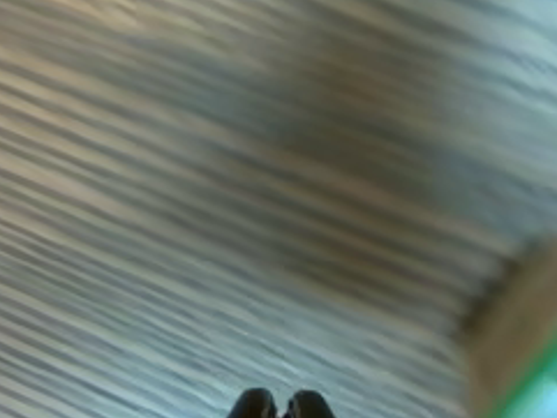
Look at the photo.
<question>distance from camera to pixel (183,389) in centimetres? Reply in plain English.</question>
<answer>From where the picture was taken, pixel (183,389) is about 13.9 centimetres away.</answer>
<question>Measure the straight-line distance from pixel (324,340) to pixel (165,282). I need it in centimetres. Reply in plain English.</question>
<answer>The distance from pixel (324,340) to pixel (165,282) is 3.0 centimetres.</answer>
<question>Find out if pixel (88,181) is farther than 30 centimetres from the camera
Yes or no?</question>
<answer>no</answer>
<question>What's the as-the-crow-flies distance from pixel (183,389) to pixel (541,206) in centimetres? Reply in plain English.</question>
<answer>The actual distance between pixel (183,389) and pixel (541,206) is close to 7.1 centimetres.</answer>
<question>Roughly how far is pixel (88,181) from pixel (398,185) in the actual scene in centimetres? Reply in plain English.</question>
<answer>The segment joining pixel (88,181) and pixel (398,185) has a length of 5.5 centimetres.</answer>
<question>How far is pixel (324,340) from where the picture was taken in centimetres? Reply in plain English.</question>
<answer>In this image, the depth of pixel (324,340) is roughly 13.3 centimetres.</answer>
<question>If I'm looking through this camera, how far away is pixel (541,206) in centimetres? Reply in plain English.</question>
<answer>The estimated depth of pixel (541,206) from the camera is 12.4 centimetres.</answer>
